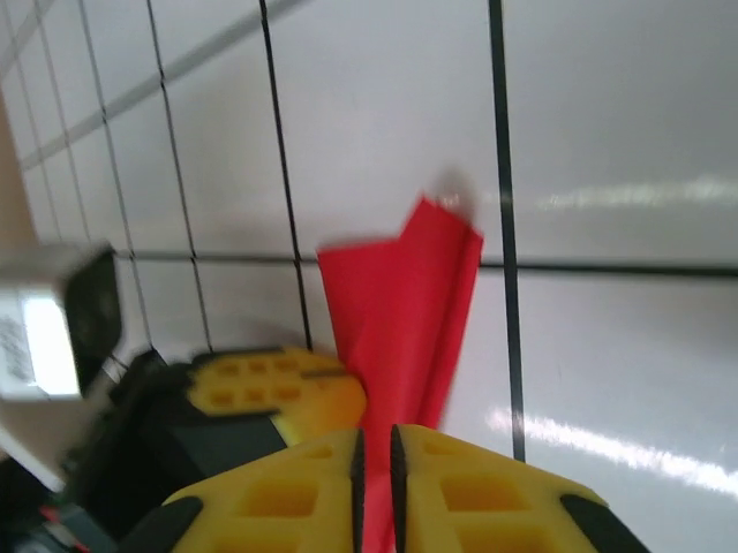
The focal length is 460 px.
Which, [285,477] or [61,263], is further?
[61,263]

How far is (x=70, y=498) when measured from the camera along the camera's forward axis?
0.129 meters

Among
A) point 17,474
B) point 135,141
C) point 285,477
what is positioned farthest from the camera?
point 135,141

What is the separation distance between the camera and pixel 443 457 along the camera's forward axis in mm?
74

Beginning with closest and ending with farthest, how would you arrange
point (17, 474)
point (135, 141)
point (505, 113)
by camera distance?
point (505, 113)
point (17, 474)
point (135, 141)

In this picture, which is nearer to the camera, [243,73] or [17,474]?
[17,474]

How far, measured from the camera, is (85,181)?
37.6 cm

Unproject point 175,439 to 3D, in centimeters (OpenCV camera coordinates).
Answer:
(-6.4, 5.2, 15.0)

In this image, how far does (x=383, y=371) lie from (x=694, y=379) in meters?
0.094

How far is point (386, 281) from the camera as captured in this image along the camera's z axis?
0.531 feet

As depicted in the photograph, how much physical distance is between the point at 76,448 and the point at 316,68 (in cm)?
16.3

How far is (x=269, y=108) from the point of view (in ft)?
0.630

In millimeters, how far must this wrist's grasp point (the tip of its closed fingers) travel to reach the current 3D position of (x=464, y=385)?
67

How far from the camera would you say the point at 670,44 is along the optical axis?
9.6 centimetres

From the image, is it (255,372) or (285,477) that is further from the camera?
(255,372)

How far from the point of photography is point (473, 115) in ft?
0.428

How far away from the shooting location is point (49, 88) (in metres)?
0.392

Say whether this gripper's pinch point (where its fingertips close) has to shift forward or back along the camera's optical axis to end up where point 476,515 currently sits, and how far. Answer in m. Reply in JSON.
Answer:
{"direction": "back", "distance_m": 0.034}

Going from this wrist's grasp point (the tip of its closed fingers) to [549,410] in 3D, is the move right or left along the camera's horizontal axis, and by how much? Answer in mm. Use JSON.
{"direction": "right", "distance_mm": 51}

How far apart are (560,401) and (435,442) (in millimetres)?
66

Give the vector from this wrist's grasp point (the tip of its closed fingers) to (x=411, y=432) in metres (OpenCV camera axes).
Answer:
(0.006, -0.006, -0.009)

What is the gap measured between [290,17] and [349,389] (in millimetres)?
144

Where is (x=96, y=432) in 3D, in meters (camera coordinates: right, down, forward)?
(-0.098, 0.054, 0.162)

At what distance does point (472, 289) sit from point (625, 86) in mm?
66

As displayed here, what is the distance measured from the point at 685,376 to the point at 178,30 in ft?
0.849

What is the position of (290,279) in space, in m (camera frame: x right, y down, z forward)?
(-0.036, -0.001, 0.207)

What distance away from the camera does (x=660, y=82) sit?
0.099 m
